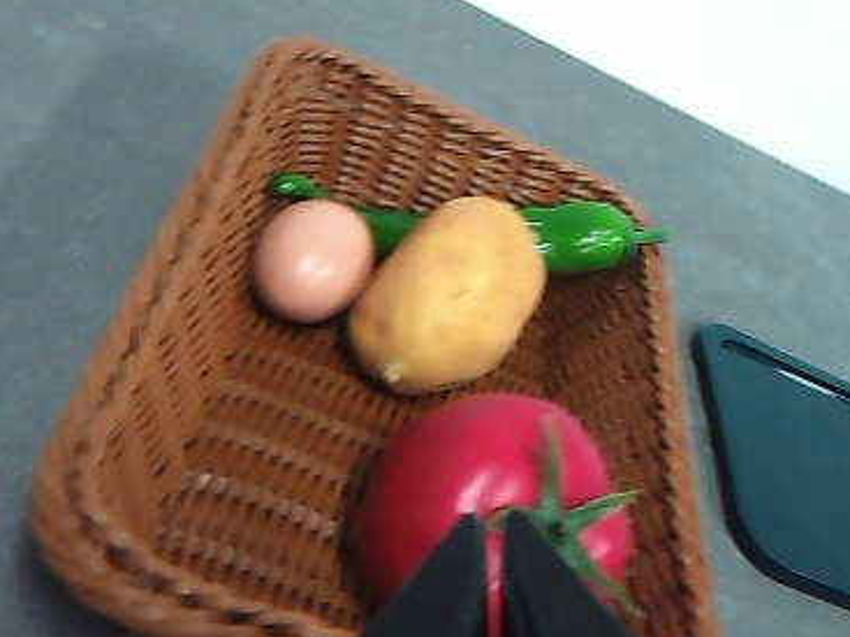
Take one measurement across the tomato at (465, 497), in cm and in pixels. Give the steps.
True size ≈ 7.7 cm
Endpoints: (367, 495), (627, 502)
Size in the image = √((627 - 367)² + (502 - 495)²) = 260 px
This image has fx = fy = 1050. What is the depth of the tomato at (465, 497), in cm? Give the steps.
Distance from the camera = focal length × true size / size in the image = 1050 × 7.7 / 260 = 31.1 cm
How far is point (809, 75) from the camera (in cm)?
79.7
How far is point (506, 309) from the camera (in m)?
0.38
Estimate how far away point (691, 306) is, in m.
0.59
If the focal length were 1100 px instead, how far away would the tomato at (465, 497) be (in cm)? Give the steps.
Distance from the camera = focal length × true size / size in the image = 1100 × 7.7 / 260 = 32.6 cm
